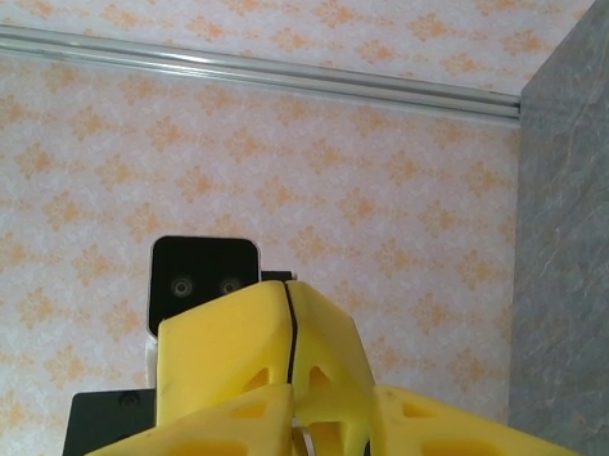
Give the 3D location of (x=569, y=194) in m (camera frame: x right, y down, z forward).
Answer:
(0.285, -0.036, 0.521)

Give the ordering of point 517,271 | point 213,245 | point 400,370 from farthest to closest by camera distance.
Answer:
point 400,370 → point 517,271 → point 213,245

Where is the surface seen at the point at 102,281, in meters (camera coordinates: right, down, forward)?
(-0.288, 0.077, 0.734)

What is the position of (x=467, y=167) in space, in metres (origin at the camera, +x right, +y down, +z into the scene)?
(0.252, -0.094, 0.764)

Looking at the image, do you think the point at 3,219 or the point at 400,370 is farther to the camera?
the point at 3,219

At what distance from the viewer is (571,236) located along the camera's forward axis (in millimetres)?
507

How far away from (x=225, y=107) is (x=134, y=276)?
0.954 ft

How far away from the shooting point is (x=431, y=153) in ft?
2.526

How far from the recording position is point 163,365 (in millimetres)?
112

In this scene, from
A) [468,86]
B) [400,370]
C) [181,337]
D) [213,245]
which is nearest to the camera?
[181,337]

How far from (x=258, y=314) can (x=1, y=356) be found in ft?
2.463

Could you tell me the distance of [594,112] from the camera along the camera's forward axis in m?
0.489

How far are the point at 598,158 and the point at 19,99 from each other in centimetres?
81.0

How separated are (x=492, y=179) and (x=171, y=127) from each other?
0.502 meters

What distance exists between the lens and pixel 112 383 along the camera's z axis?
2.302 feet

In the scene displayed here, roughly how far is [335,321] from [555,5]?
0.596 meters

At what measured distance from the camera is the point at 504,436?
0.070 meters

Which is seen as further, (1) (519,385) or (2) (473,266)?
(2) (473,266)

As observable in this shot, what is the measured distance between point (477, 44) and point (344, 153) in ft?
0.802

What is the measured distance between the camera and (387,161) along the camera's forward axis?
769 mm

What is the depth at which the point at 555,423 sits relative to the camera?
0.489 meters

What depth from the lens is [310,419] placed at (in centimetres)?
10.1

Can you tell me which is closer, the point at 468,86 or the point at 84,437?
the point at 84,437
